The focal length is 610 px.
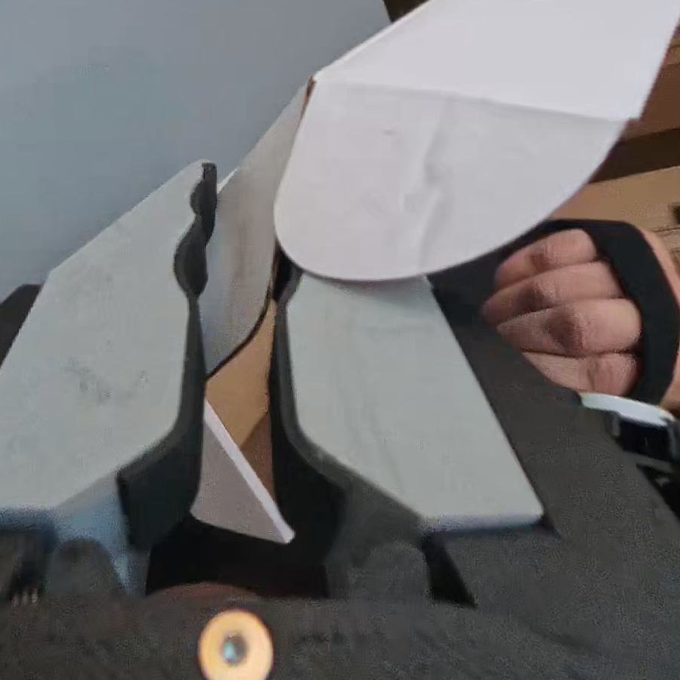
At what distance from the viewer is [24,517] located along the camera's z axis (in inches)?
2.50

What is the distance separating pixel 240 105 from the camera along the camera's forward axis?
55.9 centimetres

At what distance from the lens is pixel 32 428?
0.071 metres

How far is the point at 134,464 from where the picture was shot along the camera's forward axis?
0.069 meters

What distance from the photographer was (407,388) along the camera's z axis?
0.274ft

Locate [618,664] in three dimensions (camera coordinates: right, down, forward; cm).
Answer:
(2.3, 2.6, 6.3)

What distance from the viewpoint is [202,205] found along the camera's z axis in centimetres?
11.3

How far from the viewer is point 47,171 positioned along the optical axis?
35.2 centimetres

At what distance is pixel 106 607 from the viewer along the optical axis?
0.055m

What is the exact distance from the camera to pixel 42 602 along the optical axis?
5.7cm
